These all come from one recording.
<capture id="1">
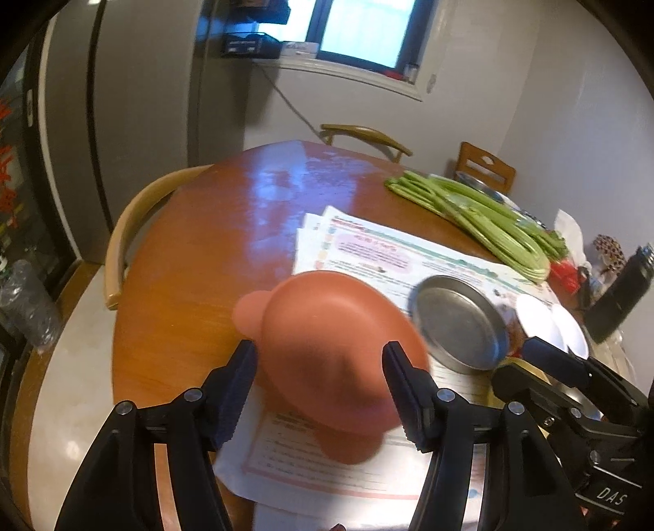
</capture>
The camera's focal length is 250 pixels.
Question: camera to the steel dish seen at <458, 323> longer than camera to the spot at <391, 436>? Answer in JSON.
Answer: {"estimate": true}

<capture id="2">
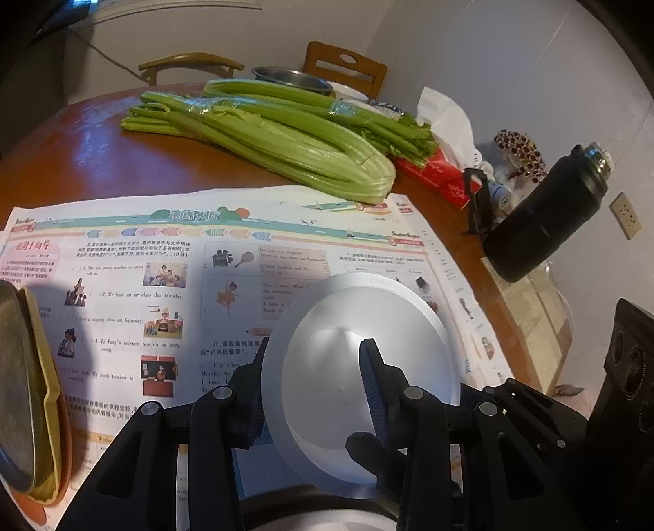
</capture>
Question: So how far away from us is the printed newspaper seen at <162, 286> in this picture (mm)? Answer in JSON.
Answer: {"estimate_mm": 156}

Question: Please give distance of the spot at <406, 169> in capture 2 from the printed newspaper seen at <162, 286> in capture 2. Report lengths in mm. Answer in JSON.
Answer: {"estimate_mm": 400}

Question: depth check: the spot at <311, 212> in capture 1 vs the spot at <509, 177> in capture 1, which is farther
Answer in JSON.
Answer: {"estimate": "spot at <509, 177> in capture 1"}

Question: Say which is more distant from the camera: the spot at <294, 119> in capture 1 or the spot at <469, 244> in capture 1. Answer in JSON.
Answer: {"estimate": "spot at <294, 119> in capture 1"}

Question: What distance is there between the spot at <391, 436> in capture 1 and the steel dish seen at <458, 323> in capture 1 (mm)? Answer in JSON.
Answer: {"estimate_mm": 168}

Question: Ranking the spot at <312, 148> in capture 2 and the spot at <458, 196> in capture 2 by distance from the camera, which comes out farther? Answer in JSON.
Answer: {"estimate": "spot at <458, 196> in capture 2"}

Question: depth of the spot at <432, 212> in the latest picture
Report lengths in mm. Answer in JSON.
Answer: {"estimate_mm": 358}

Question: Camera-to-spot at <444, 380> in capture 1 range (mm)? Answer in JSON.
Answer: {"estimate_mm": 212}

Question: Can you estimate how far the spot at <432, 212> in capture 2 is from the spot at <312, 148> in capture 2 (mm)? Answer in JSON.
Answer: {"estimate_mm": 216}

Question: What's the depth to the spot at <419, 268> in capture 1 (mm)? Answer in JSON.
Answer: {"estimate_mm": 329}

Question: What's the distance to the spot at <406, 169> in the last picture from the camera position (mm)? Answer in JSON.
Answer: {"estimate_mm": 390}

